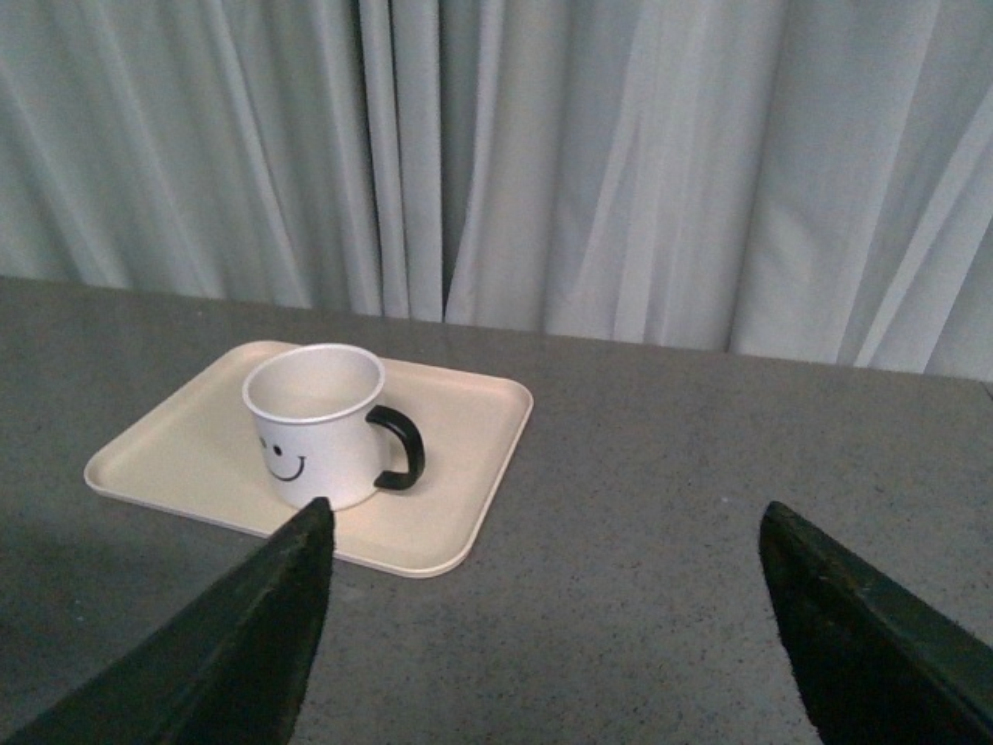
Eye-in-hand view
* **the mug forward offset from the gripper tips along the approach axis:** 12.4 inches
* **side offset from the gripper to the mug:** 5.7 inches to the left
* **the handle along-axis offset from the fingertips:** 10.1 inches
